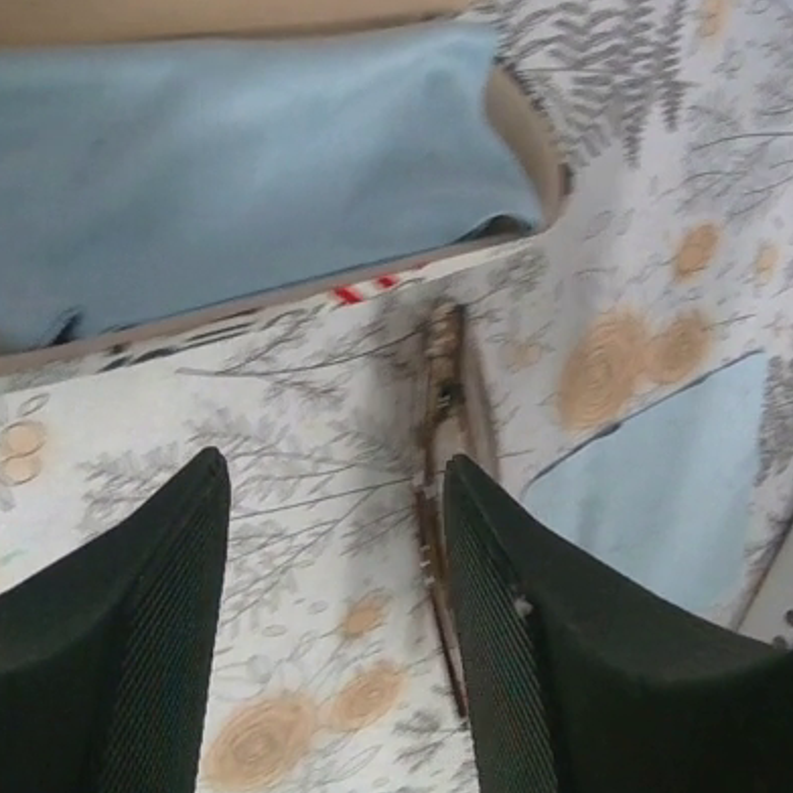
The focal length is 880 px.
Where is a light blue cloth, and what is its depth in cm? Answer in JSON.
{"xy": [140, 181], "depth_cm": 17.4}
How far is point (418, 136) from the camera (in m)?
0.203
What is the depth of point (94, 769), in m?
0.067
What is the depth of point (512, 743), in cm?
8.8
